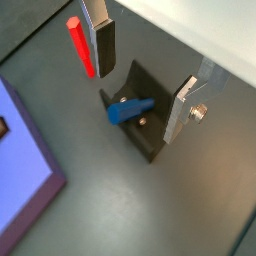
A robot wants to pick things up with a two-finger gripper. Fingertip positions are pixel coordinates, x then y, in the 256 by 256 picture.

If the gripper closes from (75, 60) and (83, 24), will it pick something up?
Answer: Yes

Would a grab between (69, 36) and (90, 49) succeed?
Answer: Yes

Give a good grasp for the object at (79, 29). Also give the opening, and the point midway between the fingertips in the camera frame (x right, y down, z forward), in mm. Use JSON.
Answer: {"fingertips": [[68, 47], [90, 35]], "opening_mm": 43, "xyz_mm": [-82, -120, 284]}

